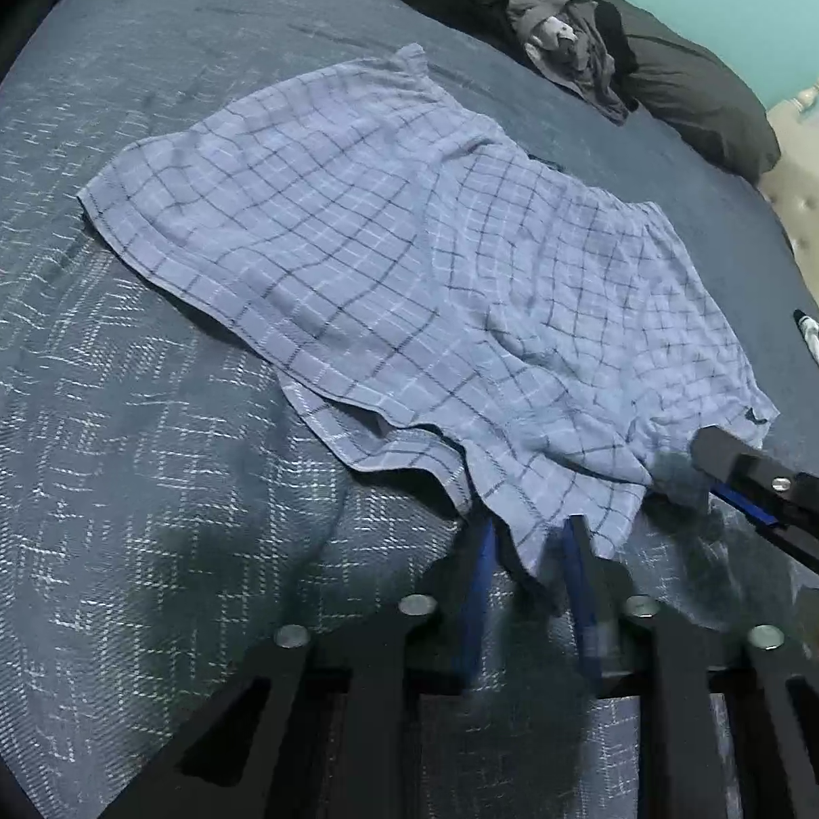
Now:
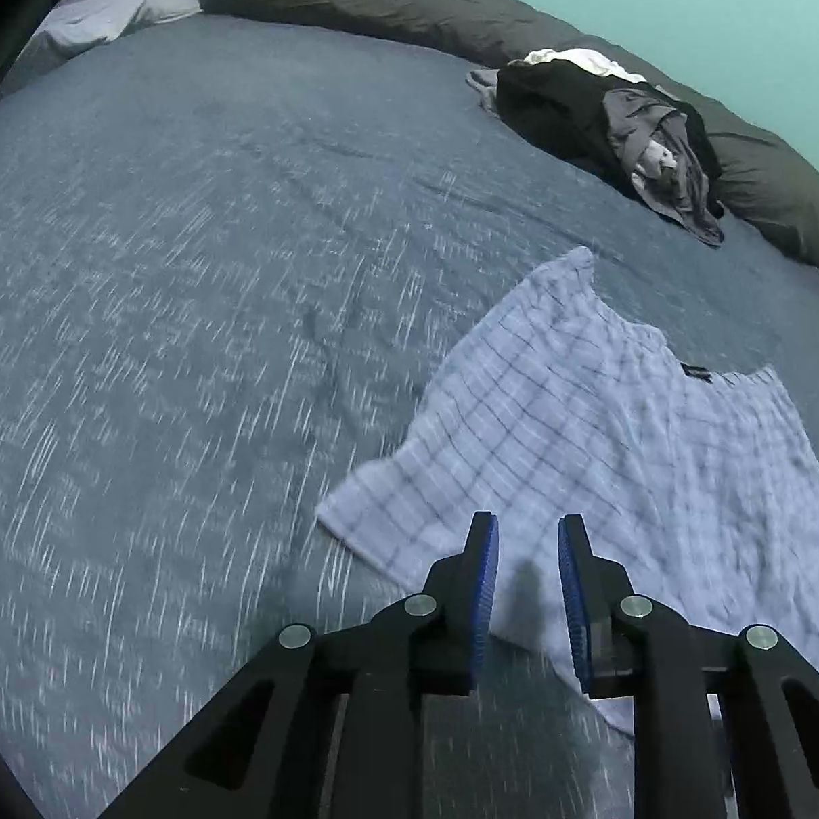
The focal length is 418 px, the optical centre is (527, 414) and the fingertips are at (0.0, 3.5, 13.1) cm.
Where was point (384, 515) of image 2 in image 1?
[128, 203]
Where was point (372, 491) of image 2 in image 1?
[124, 187]
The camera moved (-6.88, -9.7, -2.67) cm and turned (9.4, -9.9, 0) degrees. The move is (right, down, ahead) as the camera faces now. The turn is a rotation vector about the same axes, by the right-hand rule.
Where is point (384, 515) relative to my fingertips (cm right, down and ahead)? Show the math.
In image 1: (128, 203)
Lens distortion: too large to triangulate
Depth by eye ~ 15.2 cm
Right of the camera ~ -5.5 cm
Down from the camera ~ 3.9 cm
Offset = (right, down, depth) - fingertips = (-5.5, 3.9, 15.2) - (0.0, 3.5, 13.1) = (-5.5, 0.4, 2.1) cm
Between the fingers? no
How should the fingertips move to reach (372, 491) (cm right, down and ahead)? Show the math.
In image 1: (124, 187)
Lens distortion: too large to triangulate
Depth by eye ~ 15.3 cm
Right of the camera ~ -6.0 cm
Down from the camera ~ 3.0 cm
Offset = (right, down, depth) - fingertips = (-6.0, 3.0, 15.3) - (0.0, 3.5, 13.1) = (-6.0, -0.5, 2.2) cm
Between the fingers? no
